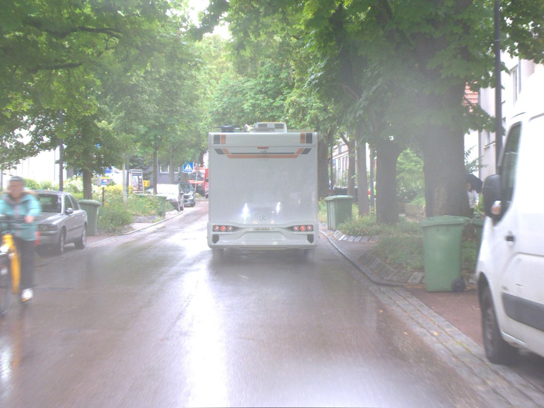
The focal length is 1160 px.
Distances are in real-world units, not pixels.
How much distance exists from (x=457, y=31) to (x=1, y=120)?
9961 mm

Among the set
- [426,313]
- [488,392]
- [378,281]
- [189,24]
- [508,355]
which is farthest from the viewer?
[189,24]

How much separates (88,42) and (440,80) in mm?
11665

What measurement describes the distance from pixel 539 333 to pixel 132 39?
18034 mm

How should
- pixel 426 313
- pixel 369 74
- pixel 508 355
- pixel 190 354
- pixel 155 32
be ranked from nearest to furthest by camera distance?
pixel 508 355
pixel 190 354
pixel 426 313
pixel 155 32
pixel 369 74

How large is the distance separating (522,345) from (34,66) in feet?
55.0

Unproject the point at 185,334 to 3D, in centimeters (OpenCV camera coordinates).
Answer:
(-90, 134, 1207)

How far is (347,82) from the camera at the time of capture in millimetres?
31096

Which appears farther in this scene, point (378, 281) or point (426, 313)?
point (378, 281)

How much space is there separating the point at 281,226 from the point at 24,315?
9.26m

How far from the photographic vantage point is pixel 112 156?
39030 millimetres

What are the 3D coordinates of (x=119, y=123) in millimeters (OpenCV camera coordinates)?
(-6051, -3182, 46235)

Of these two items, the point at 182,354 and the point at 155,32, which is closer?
the point at 182,354

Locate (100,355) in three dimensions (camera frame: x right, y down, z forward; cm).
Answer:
(-155, 136, 1058)

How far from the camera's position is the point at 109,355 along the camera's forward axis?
10652mm

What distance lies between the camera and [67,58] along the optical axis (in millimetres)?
28202

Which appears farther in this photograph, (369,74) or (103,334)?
(369,74)

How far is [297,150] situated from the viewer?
2291 cm

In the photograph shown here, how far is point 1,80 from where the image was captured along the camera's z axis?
21.5 meters

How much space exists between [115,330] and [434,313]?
4.13 meters

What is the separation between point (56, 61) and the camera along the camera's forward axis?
2700cm

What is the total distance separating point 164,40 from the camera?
26607 mm

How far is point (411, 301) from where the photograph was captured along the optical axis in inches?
617
